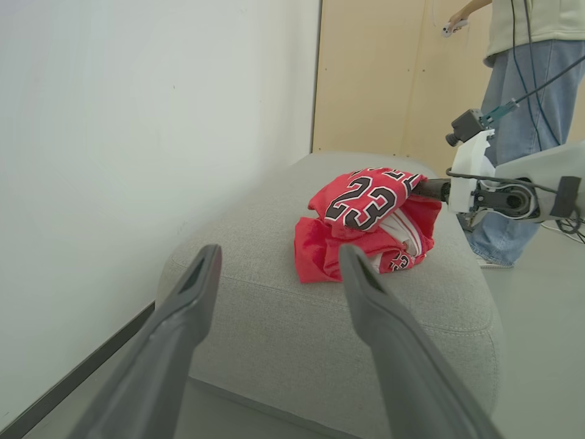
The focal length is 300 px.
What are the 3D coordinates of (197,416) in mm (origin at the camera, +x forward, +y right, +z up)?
(594, -202, -418)

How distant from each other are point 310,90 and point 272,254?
1.609 meters

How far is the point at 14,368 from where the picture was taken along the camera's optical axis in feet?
1.674

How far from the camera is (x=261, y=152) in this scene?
52.79 inches

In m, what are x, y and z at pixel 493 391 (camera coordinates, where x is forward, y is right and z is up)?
(0.381, 0.271, -0.231)

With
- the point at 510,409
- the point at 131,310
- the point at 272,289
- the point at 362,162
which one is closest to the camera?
the point at 272,289

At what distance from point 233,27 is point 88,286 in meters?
0.887

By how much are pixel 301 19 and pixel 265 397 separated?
1.666m

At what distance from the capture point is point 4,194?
18.39 inches

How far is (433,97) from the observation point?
1874mm

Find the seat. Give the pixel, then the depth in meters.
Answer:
(273, 317), 0.440 meters

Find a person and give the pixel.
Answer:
(529,72)

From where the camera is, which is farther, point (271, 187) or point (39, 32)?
point (271, 187)

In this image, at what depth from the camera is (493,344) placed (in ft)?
1.256

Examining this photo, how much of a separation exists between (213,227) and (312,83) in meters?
1.555

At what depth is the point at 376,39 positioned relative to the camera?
72.18 inches

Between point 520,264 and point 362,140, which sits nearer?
point 520,264

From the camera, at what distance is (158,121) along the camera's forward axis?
2.455 feet

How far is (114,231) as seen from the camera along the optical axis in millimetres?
683
